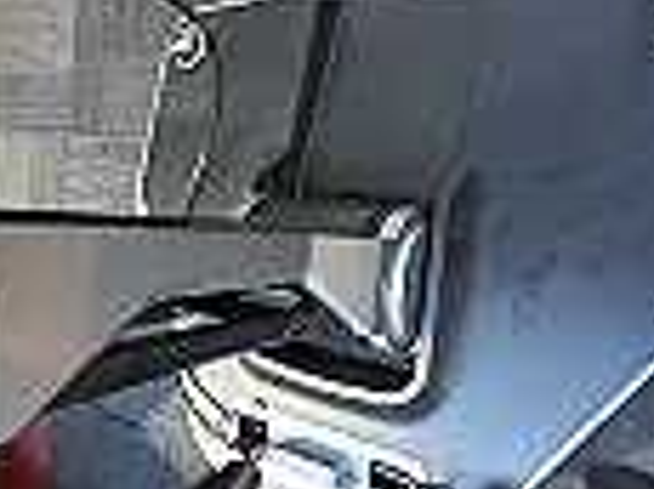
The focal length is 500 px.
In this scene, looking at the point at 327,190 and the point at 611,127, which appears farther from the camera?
the point at 327,190

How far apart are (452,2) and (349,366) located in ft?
1.306

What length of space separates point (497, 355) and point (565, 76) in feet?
0.803

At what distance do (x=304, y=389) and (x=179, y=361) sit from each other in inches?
10.51

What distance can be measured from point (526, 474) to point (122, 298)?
35.3 centimetres

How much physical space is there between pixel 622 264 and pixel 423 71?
0.275 m

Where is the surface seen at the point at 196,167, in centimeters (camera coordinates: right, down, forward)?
(-16.1, -9.5, 61.7)

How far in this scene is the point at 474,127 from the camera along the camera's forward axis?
0.450 metres

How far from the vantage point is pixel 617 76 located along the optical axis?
398 mm

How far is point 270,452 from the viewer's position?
51.6cm

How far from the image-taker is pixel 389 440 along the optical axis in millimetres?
452

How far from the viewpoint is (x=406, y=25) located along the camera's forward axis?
1.788 feet

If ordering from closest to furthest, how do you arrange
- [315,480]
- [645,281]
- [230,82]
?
[645,281] < [315,480] < [230,82]

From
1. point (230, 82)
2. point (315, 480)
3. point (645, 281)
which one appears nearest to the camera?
point (645, 281)

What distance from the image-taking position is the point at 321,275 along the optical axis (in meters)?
0.322

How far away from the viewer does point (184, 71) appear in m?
0.643

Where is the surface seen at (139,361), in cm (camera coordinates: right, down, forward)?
(-8.5, 5.3, 22.9)

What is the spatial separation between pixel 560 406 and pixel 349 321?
0.623 feet

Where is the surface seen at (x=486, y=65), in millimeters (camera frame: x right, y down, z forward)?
(147, -166, 454)

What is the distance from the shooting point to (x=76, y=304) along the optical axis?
0.187 metres

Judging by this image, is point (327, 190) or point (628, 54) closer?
point (628, 54)

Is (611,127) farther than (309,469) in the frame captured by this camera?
No

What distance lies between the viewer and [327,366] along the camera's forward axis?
0.503 meters
